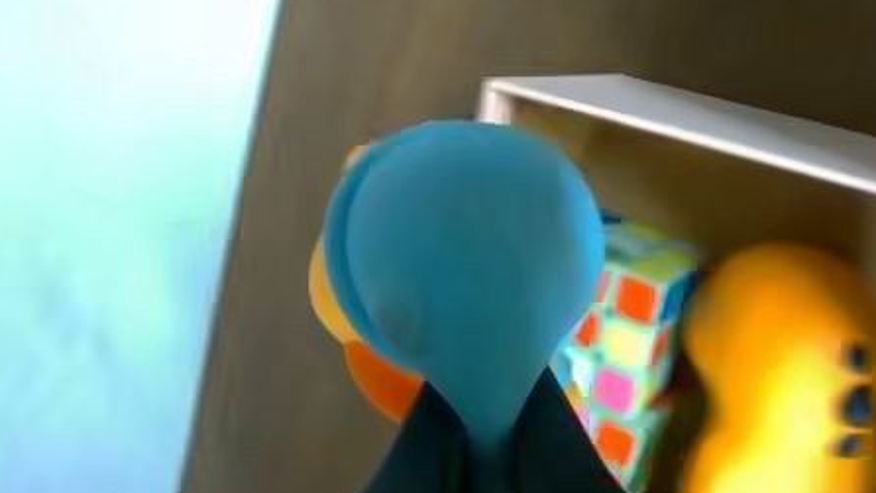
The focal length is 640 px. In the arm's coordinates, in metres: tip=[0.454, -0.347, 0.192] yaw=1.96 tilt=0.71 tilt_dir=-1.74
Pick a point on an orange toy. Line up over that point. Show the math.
Orange toy: at (790, 346)
Where the gripper would land: (779, 204)
Offset right in the picture ≈ 0.016 m
Offset up in the picture ≈ -0.038 m
Picture right, in the arm's axes = (cos(yaw), sin(yaw)) = (cos(1.96), sin(1.96)) = (-0.379, 0.925)
Picture up, in the arm's axes = (-sin(yaw), cos(yaw)) = (-0.925, -0.379)
Move = offset right * picture right + offset up * picture up = 0.016 * (-0.379, 0.925) + (-0.038) * (-0.925, -0.379) = (0.029, 0.029) m
New position = tip + move = (0.454, -0.347) + (0.029, 0.029) = (0.483, -0.318) m
Length of the move = sqrt(0.029^2 + 0.029^2) = 0.041 m
Lined up before moving (within 0.02 m)? 0.041 >= 0.02, so no
